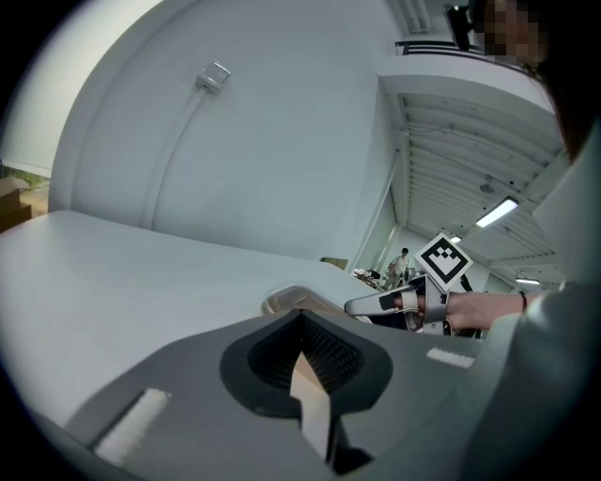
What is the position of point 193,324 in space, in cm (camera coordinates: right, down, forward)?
(-15.8, 12.7, 16.3)

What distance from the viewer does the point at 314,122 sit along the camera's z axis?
1.927 ft

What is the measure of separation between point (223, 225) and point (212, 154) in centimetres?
25.8

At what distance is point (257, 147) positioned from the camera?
0.473 m

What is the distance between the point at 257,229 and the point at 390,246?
525.5cm

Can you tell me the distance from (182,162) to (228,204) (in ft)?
0.701

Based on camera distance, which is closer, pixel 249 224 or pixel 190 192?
pixel 190 192

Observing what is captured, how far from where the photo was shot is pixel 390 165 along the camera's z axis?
1.641 metres

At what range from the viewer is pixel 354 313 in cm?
20.0

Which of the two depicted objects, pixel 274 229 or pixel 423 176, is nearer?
pixel 274 229

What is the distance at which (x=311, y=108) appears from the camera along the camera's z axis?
0.540 metres

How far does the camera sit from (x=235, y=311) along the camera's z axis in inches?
9.06

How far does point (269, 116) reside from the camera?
44.1 cm

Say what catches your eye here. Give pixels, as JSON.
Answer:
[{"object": "container", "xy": [293, 300]}]

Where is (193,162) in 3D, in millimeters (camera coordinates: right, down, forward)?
(-334, -240, 351)

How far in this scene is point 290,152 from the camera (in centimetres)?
58.1

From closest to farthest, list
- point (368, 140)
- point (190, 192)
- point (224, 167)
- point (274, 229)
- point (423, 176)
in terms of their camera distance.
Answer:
point (190, 192) < point (224, 167) < point (274, 229) < point (368, 140) < point (423, 176)

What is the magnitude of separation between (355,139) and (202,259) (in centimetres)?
115.9
